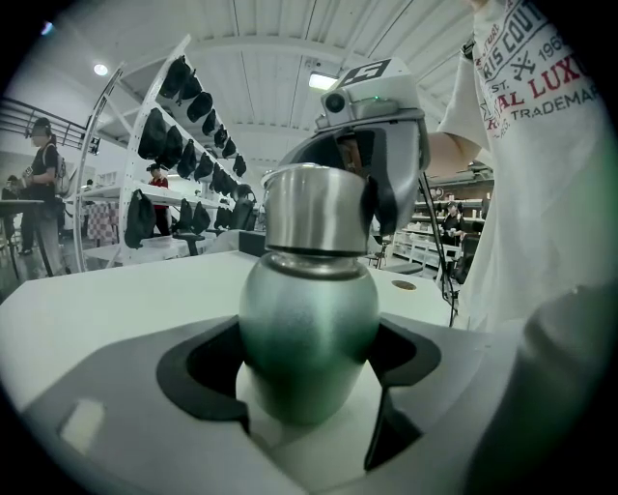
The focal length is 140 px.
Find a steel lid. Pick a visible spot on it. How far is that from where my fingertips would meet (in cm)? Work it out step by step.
Where the fingertips would meet: pixel (315, 311), depth ≈ 11.0 cm
Steel lid: pixel (317, 209), depth ≈ 6.9 cm
Ahead = object depth − fingertip depth = 6.9 − 11.0 = -4.1 cm
Right of the fingertips ≈ -0.2 cm
Down from the fingertips ≈ -7.1 cm
Straight-line distance = √(ahead² + right² + down²) = √((-4.1)² + (-0.2)² + (-7.1)²) = 8.2 cm
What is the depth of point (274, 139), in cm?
297.8
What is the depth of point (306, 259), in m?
0.074
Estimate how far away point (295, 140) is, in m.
2.964
